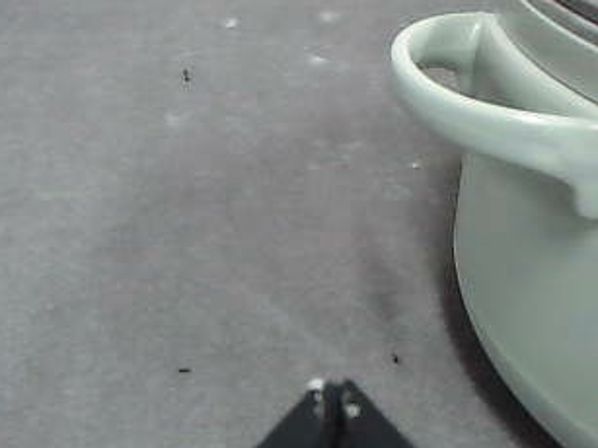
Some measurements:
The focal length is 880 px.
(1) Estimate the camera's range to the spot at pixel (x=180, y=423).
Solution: 28.0 centimeters.
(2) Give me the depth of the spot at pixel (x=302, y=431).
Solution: 11.0 centimeters.
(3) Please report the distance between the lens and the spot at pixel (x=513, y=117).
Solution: 18.8 centimeters.
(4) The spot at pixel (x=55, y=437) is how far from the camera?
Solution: 27.7 centimeters.
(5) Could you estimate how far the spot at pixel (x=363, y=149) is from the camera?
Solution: 42.6 centimeters.
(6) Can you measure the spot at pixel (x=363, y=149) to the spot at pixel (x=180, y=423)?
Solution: 18.9 centimeters.
